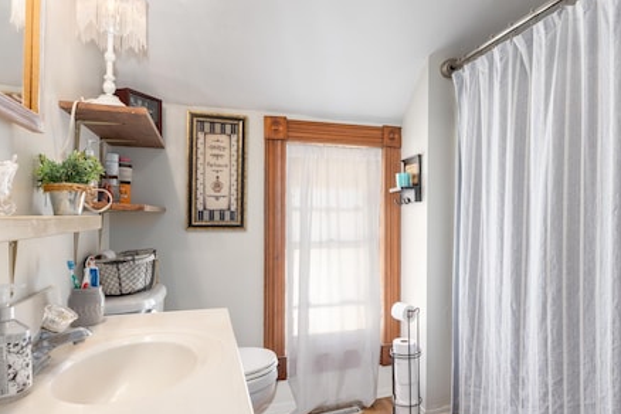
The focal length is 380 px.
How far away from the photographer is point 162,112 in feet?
7.43

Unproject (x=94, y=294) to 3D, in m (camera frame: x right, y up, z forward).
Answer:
(-0.68, -0.28, 1.31)

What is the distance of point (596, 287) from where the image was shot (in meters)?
1.18

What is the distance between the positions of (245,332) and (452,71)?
1955 millimetres

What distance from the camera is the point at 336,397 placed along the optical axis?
2.36m

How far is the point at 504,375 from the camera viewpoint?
62.9 inches

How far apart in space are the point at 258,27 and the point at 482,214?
1423 millimetres

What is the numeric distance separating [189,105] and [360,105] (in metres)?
1.01

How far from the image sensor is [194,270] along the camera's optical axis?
2315 mm

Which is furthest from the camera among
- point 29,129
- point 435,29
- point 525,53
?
point 435,29

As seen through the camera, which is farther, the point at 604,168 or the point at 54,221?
the point at 604,168

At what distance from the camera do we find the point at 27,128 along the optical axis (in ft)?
3.52

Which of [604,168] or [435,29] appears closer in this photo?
[604,168]

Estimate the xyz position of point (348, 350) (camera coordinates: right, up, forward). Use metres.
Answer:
(0.25, -0.93, 2.41)

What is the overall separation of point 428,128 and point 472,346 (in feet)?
3.99

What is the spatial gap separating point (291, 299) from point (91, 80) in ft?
4.92

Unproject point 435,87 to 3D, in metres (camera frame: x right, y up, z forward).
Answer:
(0.73, 0.68, 2.14)

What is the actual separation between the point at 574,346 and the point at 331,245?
145 cm

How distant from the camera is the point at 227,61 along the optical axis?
2.10m

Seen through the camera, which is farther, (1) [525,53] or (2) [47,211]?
(1) [525,53]

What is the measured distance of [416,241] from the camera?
2.28m

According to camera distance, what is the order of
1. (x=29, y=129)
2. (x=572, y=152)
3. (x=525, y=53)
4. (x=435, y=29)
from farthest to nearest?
(x=435, y=29), (x=525, y=53), (x=572, y=152), (x=29, y=129)

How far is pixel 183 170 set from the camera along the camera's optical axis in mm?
2319
